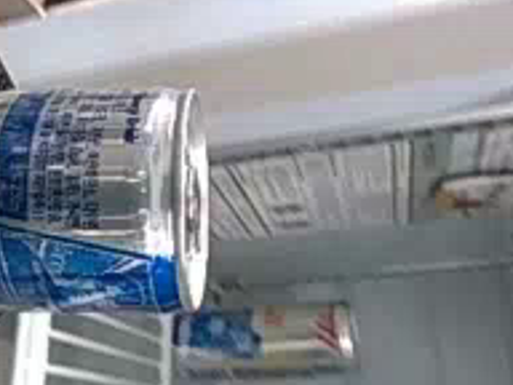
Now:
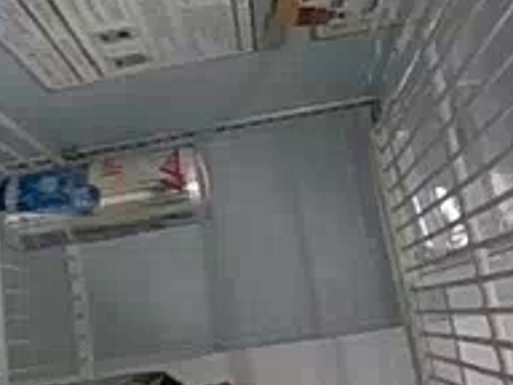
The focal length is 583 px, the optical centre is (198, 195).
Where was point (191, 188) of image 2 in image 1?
[343, 344]
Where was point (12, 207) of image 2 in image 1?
[183, 341]
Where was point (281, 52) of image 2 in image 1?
[435, 223]
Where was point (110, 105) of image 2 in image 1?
[271, 252]
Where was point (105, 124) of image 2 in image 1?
[264, 265]
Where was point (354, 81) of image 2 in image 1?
[504, 247]
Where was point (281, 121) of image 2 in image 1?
[428, 272]
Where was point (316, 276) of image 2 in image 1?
out of view
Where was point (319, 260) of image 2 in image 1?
out of view
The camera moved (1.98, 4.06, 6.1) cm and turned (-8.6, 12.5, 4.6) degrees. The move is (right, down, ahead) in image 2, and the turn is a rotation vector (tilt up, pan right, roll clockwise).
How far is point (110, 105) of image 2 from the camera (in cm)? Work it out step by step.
Same point in image 1: (271, 252)
Lens distortion: small
With the camera's turn undone = (271, 252) rotated by (8.6, -12.5, -4.6) degrees = (144, 163)
Disparity in y = 163 - 105 = 58 px
Pixels from centre = 163 - 195 = -32 px
Depth = (focal length · move down - pixels from centre · move ahead) / disparity = (583 · 4.06 - (-32) · 6.1) / 58 = (2366.98 - (-195.2)) / 58 = 2562.18 / 58 = 44.2 cm
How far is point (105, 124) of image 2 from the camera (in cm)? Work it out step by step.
Same point in image 1: (264, 265)
Lens distortion: small
With the camera's turn undone = (264, 265) rotated by (8.6, -12.5, -4.6) degrees = (138, 177)
Disparity in y = 177 - 124 = 53 px
Pixels from centre = 177 - 195 = -18 px
Depth = (focal length · move down - pixels from centre · move ahead) / disparity = (583 · 4.06 - (-18) · 6.1) / 53 = (2366.98 - (-109.8)) / 53 = 2476.78 / 53 = 46.7 cm
